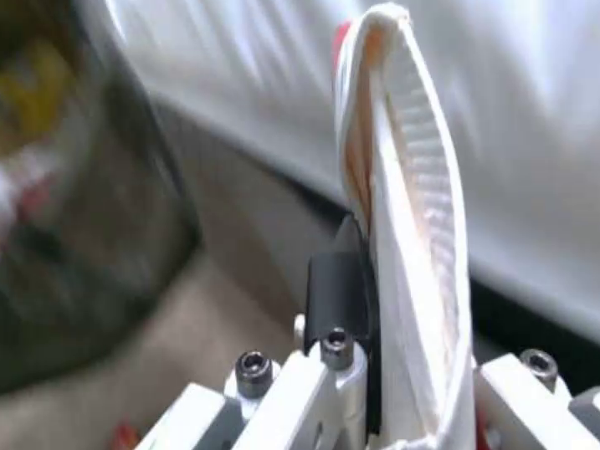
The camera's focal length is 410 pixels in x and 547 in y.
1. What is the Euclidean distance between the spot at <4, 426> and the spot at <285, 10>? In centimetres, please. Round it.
~56 cm
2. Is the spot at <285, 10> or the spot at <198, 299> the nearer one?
the spot at <285, 10>
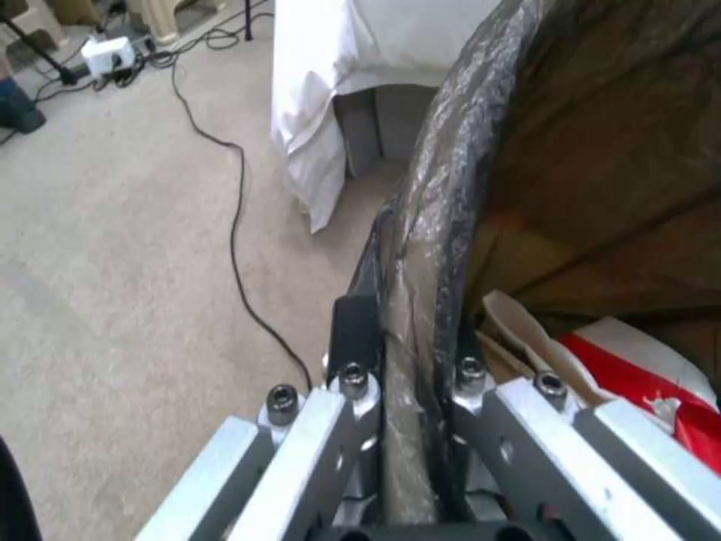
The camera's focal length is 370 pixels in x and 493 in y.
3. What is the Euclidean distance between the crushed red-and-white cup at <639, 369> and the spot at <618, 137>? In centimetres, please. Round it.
~10 cm
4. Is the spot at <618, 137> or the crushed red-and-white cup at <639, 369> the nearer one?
the spot at <618, 137>
